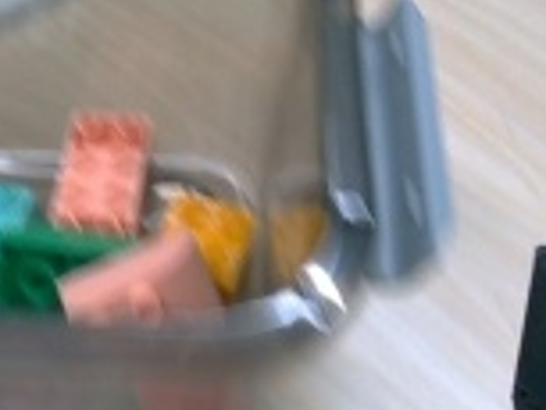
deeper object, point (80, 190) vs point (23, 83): point (23, 83)
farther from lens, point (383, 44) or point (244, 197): point (244, 197)
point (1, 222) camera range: 28.0 centimeters
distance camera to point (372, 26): 23.9 centimeters
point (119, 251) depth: 26.1 centimeters
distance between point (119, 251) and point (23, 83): 12.0 centimeters
